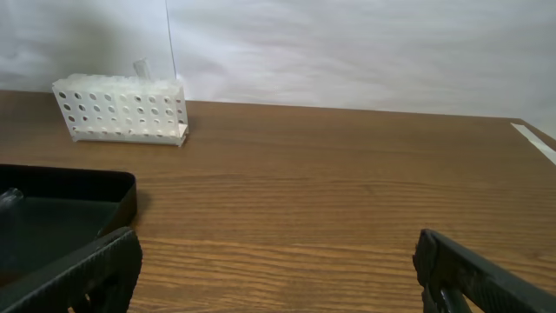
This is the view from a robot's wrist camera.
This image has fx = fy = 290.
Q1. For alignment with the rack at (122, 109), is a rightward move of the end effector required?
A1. no

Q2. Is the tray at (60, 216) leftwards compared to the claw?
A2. yes

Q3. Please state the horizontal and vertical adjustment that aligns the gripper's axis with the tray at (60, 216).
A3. left 9.8 inches and down 5.4 inches

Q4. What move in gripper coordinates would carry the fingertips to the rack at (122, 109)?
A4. left 9.6 inches, down 2.6 inches and forward 13.4 inches

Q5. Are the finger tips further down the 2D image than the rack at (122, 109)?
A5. yes

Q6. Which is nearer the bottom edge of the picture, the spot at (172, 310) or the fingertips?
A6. the spot at (172, 310)

